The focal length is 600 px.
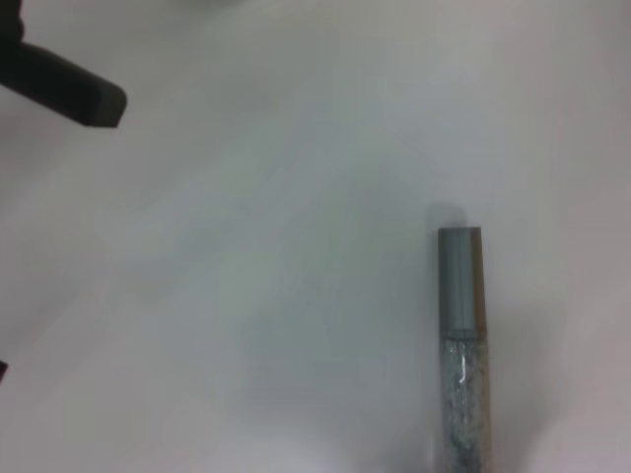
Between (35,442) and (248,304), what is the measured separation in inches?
3.22

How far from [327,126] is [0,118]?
105 millimetres

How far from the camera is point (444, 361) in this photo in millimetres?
176

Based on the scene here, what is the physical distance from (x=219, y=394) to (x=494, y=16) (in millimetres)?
144

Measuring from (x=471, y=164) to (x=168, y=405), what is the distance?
121mm

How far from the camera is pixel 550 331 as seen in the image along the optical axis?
0.598ft

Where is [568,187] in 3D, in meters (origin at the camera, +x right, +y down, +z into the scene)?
(0.074, -0.015, 0.182)

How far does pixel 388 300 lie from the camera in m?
0.185

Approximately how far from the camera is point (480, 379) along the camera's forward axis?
172 mm

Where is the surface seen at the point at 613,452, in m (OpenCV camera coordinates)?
(0.088, 0.065, 0.181)

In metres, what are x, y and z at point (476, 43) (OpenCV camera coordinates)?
(0.047, -0.059, 0.183)

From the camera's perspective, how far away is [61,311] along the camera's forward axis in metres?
0.192

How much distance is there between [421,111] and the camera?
0.185m

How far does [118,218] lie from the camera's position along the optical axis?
0.190 m

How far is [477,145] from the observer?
184 mm

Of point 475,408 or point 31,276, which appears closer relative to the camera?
point 475,408

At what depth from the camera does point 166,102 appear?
190 mm

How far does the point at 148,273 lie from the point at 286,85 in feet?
0.242

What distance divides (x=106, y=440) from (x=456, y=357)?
112 millimetres

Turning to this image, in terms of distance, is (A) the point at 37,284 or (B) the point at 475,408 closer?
(B) the point at 475,408
